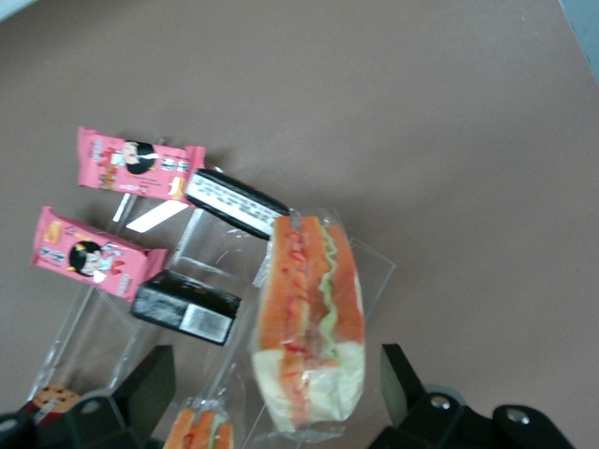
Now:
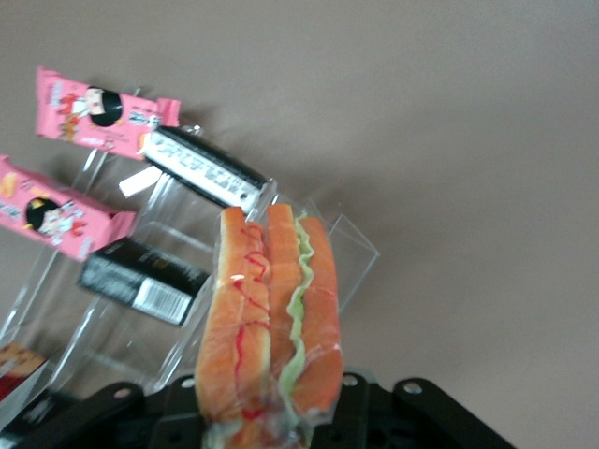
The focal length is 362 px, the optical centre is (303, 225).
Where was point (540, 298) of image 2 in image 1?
[544, 301]
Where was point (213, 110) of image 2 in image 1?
[230, 153]
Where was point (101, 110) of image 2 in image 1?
[136, 160]
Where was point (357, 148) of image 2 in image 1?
[362, 176]
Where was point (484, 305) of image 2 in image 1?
[492, 312]
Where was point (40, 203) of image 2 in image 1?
[82, 247]
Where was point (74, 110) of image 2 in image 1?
[113, 162]
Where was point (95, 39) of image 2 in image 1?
[123, 99]
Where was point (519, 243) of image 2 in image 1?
[518, 251]
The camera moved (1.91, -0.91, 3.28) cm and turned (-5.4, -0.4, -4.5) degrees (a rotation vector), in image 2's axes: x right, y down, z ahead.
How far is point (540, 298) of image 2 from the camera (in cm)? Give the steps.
In image 1: (544, 301)
Lens distortion: small
With the camera's turn undone = (544, 301) rotated by (5.4, 0.4, 4.5) degrees = (538, 285)
Parallax in y = 285 − 298 = -13 px
Pixels from centre = 285 − 225 = 60 px
Depth = (focal length × move down − pixels from centre × move ahead) / parallax = (362 × (-0.91) − 60 × 3.28) / (-13) = (-329.42 − 196.8) / (-13) = -526.22 / (-13) = 40.5 cm
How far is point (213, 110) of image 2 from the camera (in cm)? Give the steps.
In image 1: (230, 153)
Lens distortion: small
With the camera's turn undone = (230, 153) rotated by (5.4, 0.4, 4.5) degrees = (238, 111)
Parallax in x = 238 − 213 = 25 px
Pixels from centre = 238 − 303 = -65 px
Depth = (focal length × move right − pixels from centre × move ahead) / parallax = (362 × 1.91 − (-65) × 3.28) / 25 = (691.42 − (-213.2)) / 25 = 904.62 / 25 = 36.2 cm
